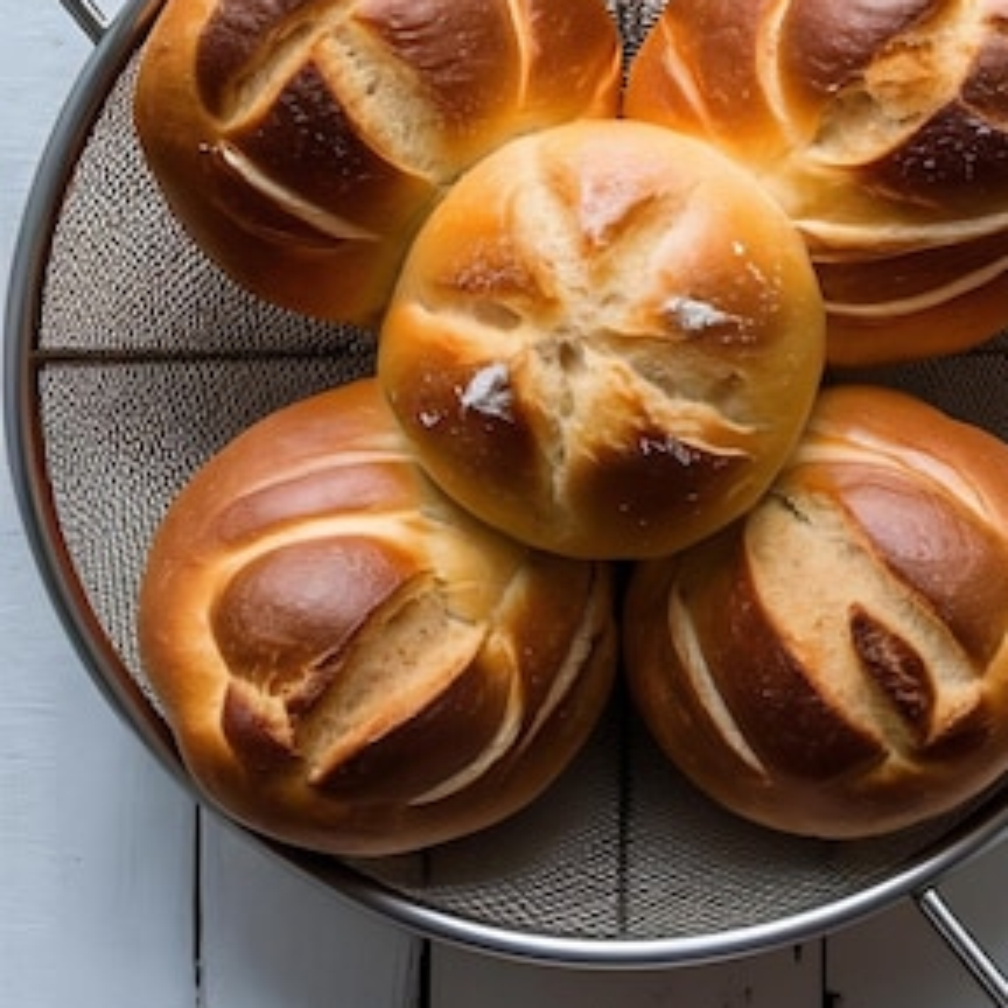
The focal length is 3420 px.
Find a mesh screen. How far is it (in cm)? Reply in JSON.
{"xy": [250, 358], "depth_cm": 77.5}
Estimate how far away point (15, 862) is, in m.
0.809
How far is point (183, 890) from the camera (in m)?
0.808
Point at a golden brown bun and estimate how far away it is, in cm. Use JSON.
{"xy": [362, 71], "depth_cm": 70.4}
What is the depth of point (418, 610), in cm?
70.6
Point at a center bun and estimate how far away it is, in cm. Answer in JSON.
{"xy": [603, 341], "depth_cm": 68.2}
